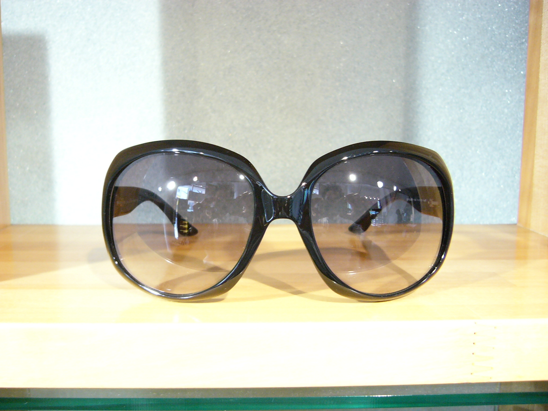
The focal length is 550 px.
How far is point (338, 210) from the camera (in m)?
0.25
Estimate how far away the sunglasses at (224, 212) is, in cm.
28.1
